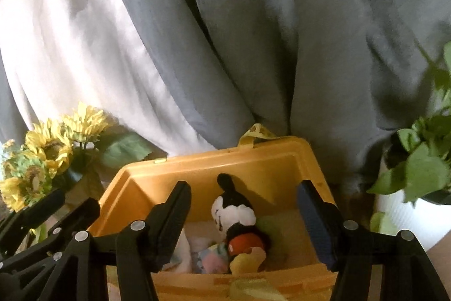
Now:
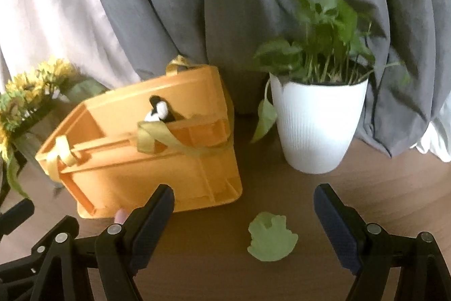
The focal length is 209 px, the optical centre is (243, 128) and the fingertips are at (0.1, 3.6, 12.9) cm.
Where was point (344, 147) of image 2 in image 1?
[440, 236]
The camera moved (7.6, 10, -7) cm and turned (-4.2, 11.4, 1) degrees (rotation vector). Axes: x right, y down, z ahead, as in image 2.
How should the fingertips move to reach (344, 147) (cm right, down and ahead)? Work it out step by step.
In image 1: (440, 236)
Lens distortion: too large to triangulate
Depth by eye ≈ 27.9 cm
Right of the camera ≈ 14.8 cm
Down from the camera ≈ 2.8 cm
Offset = (right, down, depth) − fingertips = (14.8, 2.8, 27.9) − (0.1, 3.6, 12.9) = (14.7, -0.8, 15.0) cm
Between the fingers? no
